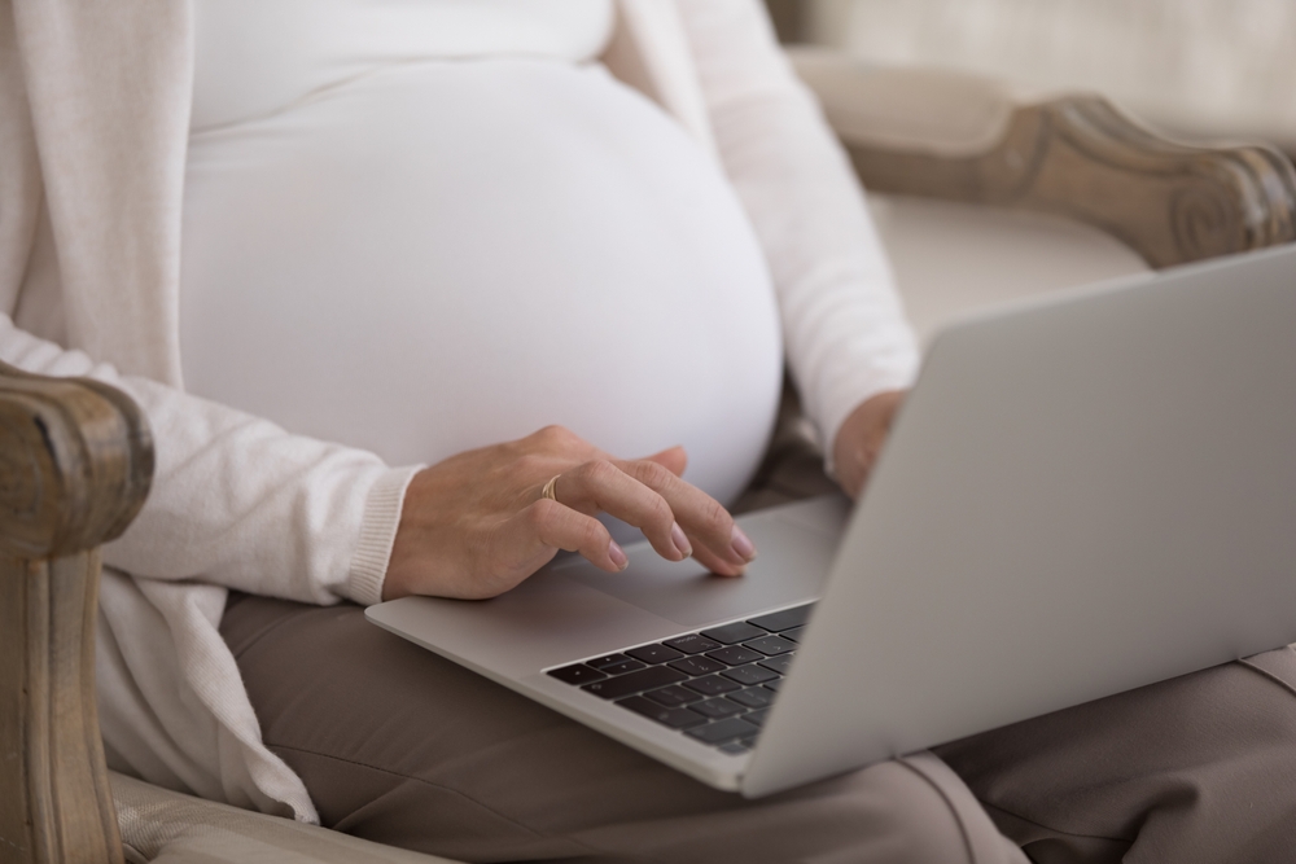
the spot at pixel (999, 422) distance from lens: 82.1 cm
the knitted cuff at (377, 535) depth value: 108.2 cm
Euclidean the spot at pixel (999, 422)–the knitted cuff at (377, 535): 40.7 cm
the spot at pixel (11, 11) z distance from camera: 111.9 cm
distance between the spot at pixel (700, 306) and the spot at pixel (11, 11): 46.1 cm
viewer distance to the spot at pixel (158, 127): 111.6 cm
